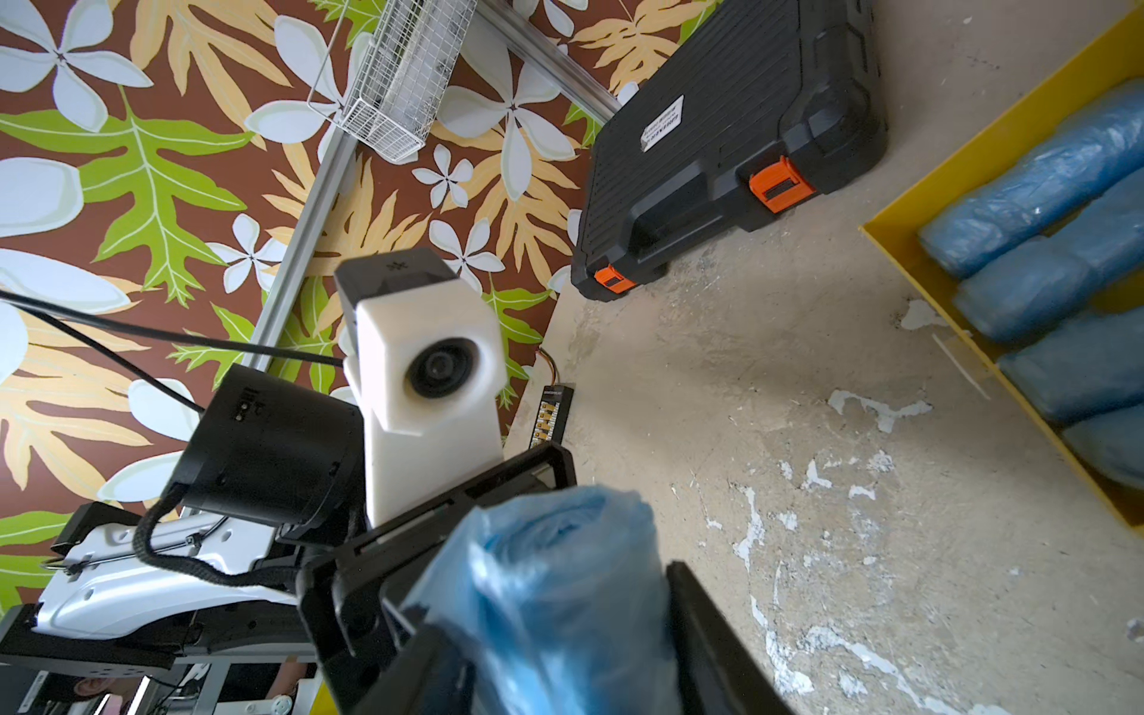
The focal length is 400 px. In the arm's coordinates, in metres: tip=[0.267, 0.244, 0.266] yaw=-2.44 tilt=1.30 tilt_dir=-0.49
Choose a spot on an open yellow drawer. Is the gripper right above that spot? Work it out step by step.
Open yellow drawer: at (991, 144)
Where the gripper would land: (955, 642)
Offset right in the picture ≈ 0.135 m
Offset up in the picture ≈ 0.212 m
Picture right, in the arm's axes = (cos(yaw), sin(yaw)) = (cos(-2.44), sin(-2.44)) = (-0.764, -0.645)
Picture up, in the arm's axes = (-sin(yaw), cos(yaw)) = (0.645, -0.764)
Move = offset right · picture right + offset up · picture up = 0.135 · (-0.764, -0.645) + 0.212 · (0.645, -0.764) = (0.034, -0.249) m
New position = tip + move = (0.267, 0.244) + (0.034, -0.249) = (0.301, -0.005) m
Length of the move = √(0.034² + (-0.249)²) = 0.251 m
Lined up (within 0.02 m)? 0.251 ≥ 0.02, so no
